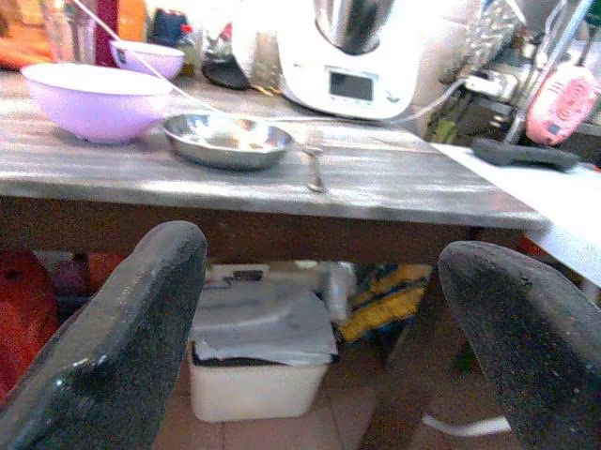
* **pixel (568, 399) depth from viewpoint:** 62 mm
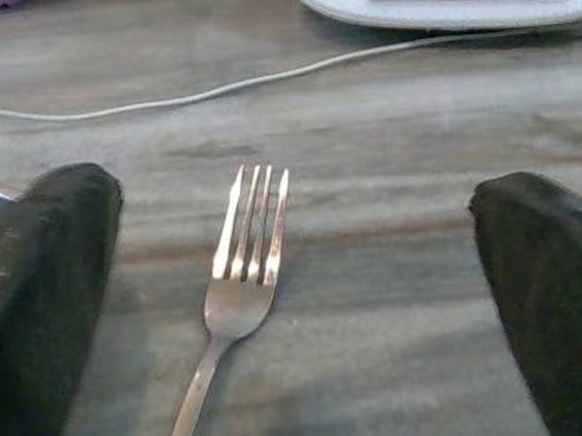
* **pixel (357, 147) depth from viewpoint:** 264 mm
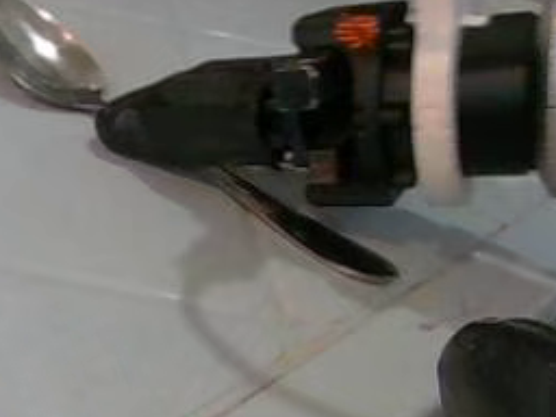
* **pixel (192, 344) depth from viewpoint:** 237 mm
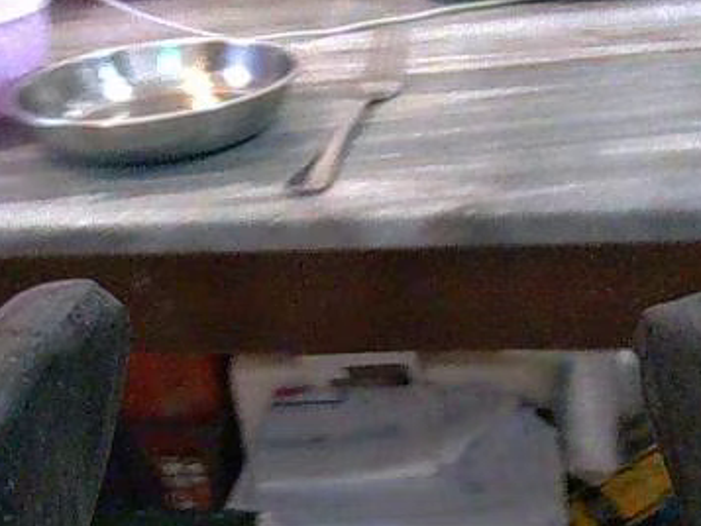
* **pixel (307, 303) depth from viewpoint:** 358 mm
